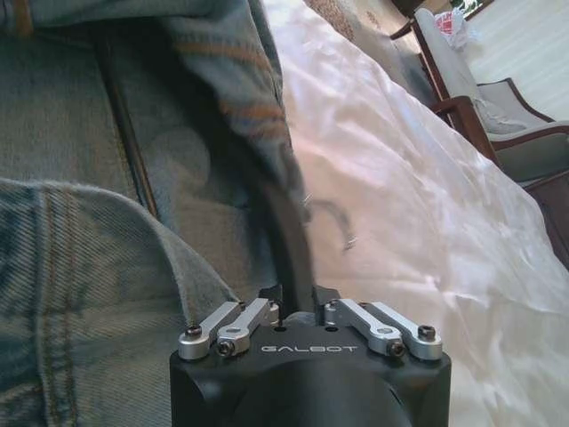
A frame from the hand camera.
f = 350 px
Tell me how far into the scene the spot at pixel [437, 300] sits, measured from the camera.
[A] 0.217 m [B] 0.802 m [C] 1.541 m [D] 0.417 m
D
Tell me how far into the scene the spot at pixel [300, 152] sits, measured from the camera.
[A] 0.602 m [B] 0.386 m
B
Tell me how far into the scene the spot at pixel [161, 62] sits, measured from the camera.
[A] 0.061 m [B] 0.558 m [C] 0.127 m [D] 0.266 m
D
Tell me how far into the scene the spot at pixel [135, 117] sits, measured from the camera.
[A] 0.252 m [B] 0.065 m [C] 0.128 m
A
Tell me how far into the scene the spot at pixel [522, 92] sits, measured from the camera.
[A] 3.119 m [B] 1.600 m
A
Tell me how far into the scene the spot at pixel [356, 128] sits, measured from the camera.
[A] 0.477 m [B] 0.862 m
A
